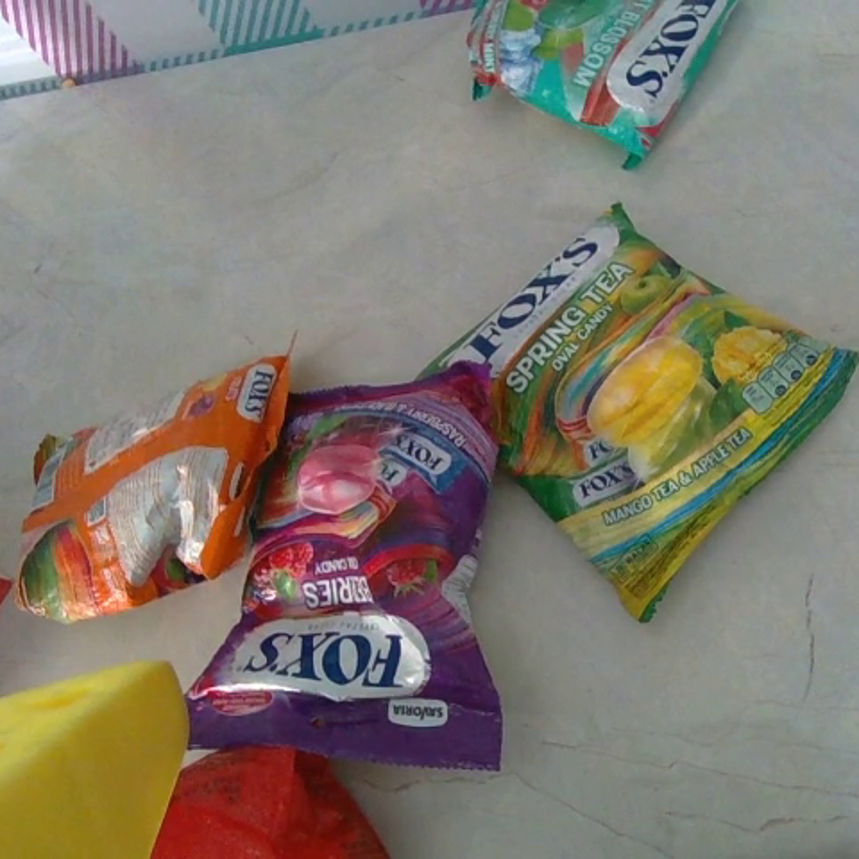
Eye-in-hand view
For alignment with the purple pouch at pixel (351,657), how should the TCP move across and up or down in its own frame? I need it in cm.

You'd move 6.6 centimetres to the left and 12.2 centimetres down.

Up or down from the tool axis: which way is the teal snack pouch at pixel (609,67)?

It's up.

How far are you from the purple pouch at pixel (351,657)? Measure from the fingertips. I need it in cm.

I estimate 19.2 centimetres.

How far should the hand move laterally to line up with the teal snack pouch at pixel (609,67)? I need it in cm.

Best guess: 4.3 centimetres to the right.

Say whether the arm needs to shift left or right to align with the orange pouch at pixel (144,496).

Left.

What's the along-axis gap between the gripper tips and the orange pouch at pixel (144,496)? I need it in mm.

Approx. 190 millimetres.

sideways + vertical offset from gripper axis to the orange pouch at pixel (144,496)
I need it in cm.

Aligning the claw with the orange pouch at pixel (144,496) in the gripper frame takes 16.4 centimetres to the left and 8.6 centimetres down.

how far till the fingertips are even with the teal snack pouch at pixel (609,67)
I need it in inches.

13.5 inches along the approach axis.

